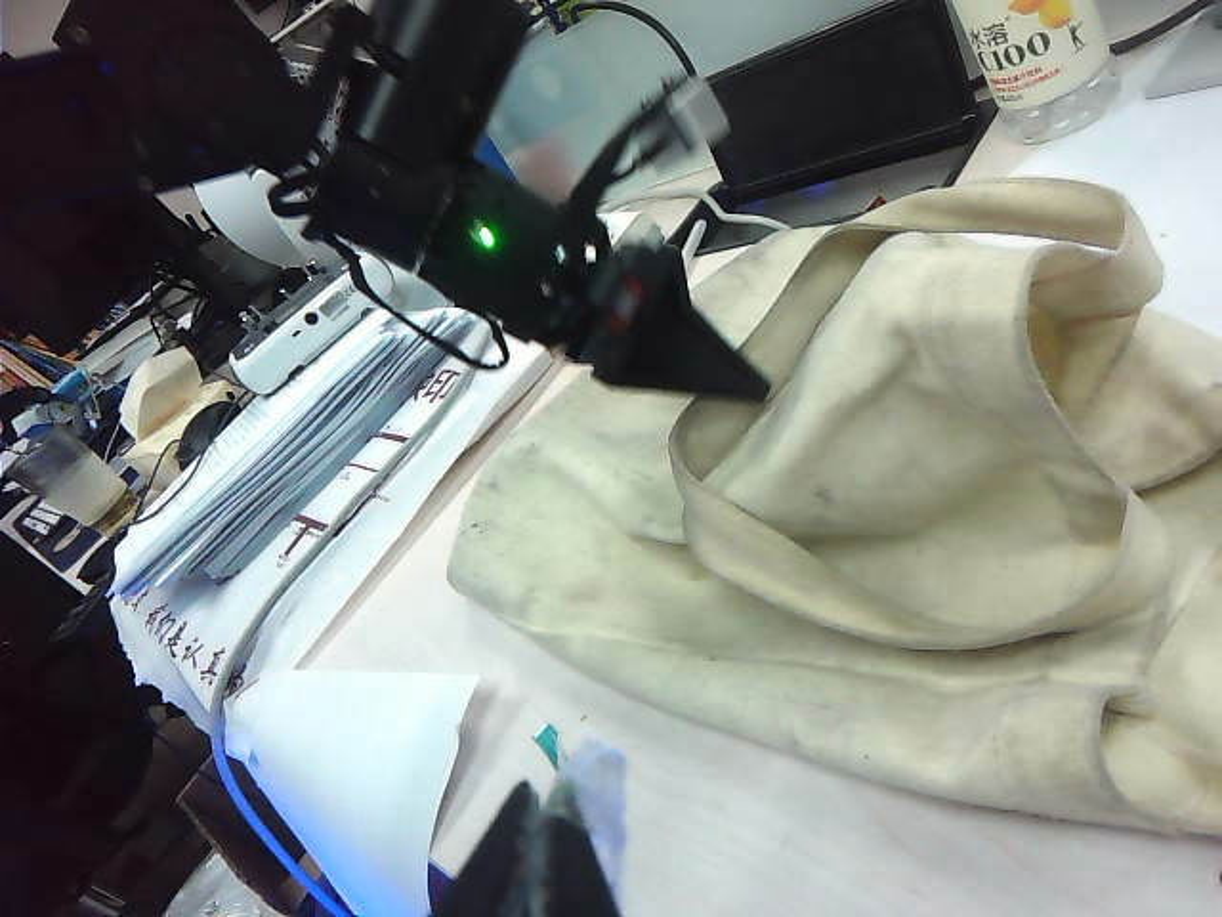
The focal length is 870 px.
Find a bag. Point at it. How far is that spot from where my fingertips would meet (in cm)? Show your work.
Where the fingertips would meet: pixel (540, 794), depth ≈ 9.6 cm
Bag: pixel (955, 495), depth ≈ 29.8 cm
Ahead = object depth - fingertip depth = 29.8 - 9.6 = 20.2 cm
Right of the fingertips ≈ 12.3 cm
Down from the fingertips ≈ -2.4 cm
Total distance = √(ahead² + right² + down²) = √(20.2² + 12.3² + (-2.4)²) = 23.8 cm
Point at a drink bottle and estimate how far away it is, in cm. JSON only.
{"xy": [1030, 58], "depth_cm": 48.2}
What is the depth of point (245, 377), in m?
0.801
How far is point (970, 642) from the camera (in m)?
0.275
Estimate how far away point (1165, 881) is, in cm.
22.1
